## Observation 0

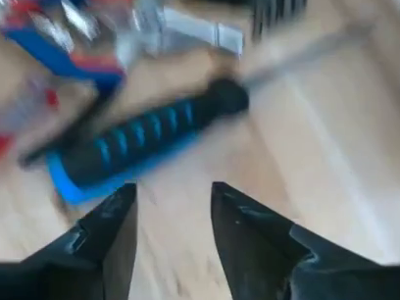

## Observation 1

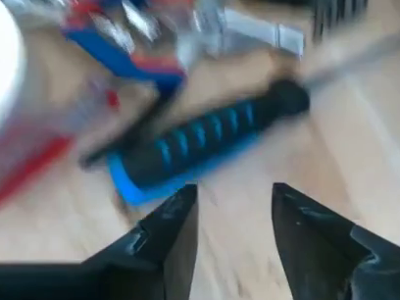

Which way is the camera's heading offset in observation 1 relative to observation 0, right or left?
left
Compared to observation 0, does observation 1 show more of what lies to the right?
no
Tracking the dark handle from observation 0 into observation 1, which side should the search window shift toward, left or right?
right
